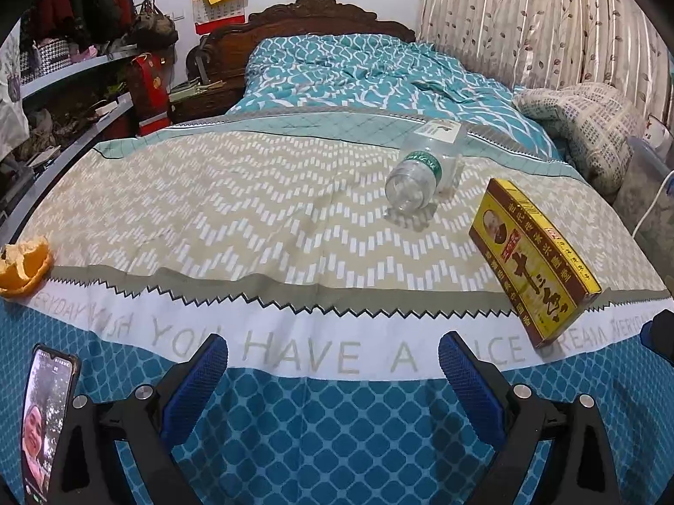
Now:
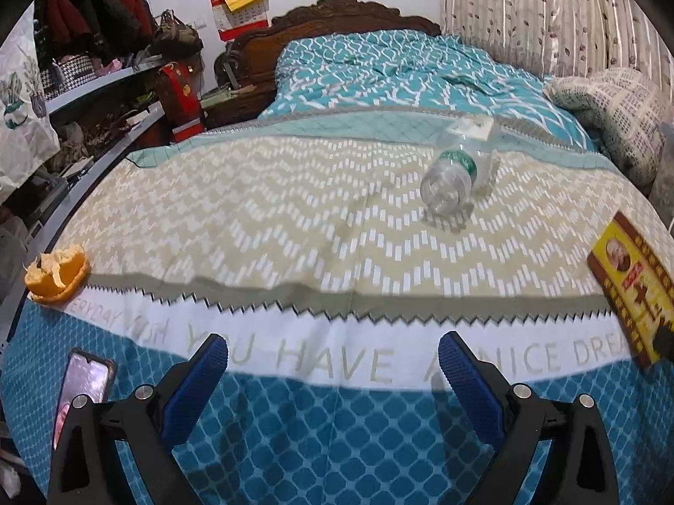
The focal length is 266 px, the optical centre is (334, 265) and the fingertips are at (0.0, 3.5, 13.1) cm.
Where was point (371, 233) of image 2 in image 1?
[335, 229]
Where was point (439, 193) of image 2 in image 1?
[403, 192]
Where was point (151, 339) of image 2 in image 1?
[115, 333]
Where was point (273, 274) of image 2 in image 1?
[238, 266]
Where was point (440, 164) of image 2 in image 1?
[406, 165]
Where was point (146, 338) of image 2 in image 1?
[110, 332]
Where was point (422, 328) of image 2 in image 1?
[387, 321]
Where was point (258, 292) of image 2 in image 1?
[223, 284]
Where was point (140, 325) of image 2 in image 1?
[104, 318]
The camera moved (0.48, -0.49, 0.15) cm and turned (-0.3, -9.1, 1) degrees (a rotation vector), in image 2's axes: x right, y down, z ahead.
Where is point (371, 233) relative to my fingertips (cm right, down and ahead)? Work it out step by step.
Match in image 1: (335, 229)
Lens distortion: small
Corrected for the turn = (335, 229) rotated by (0.3, 9.1, -1) degrees = (377, 227)
Parallax in x = 377 - 371 = 6 px, too small to triangulate
Depth ~ 21.2 cm
Right of the camera = (x - centre x) * depth / focal length = (371 - 334) * 21.2 / 266 = 2.9 cm
Down from the camera = (y - centre y) * depth / focal length = (233 - 265) * 21.2 / 266 = -2.6 cm
Offset = (right, down, depth) - fingertips = (2.9, -2.6, 21.2) - (0.0, 3.5, 13.1) = (2.9, -6.1, 8.1) cm
Between the fingers? no
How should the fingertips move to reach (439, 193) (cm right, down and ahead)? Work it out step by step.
Match in image 1: (403, 192)
Lens distortion: too large to triangulate
Depth ~ 19.7 cm
Right of the camera ~ 8.4 cm
Down from the camera ~ -5.8 cm
Offset = (right, down, depth) - fingertips = (8.4, -5.8, 19.7) - (0.0, 3.5, 13.1) = (8.4, -9.3, 6.6) cm
Between the fingers? no
